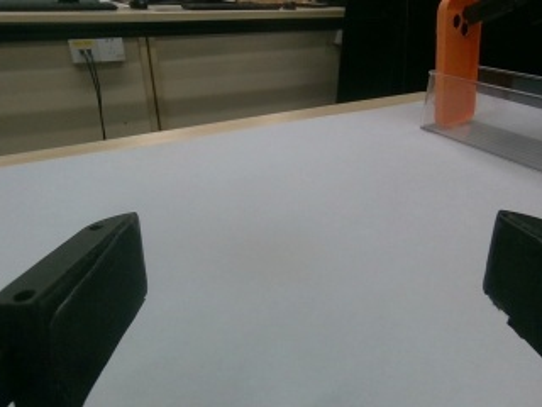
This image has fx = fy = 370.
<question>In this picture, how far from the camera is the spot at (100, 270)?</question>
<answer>7.5 cm</answer>
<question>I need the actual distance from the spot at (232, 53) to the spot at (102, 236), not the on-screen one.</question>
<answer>162.8 cm</answer>
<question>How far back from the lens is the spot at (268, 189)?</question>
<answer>33.5 cm</answer>
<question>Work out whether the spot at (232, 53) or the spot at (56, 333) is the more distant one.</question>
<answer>The spot at (232, 53)</answer>
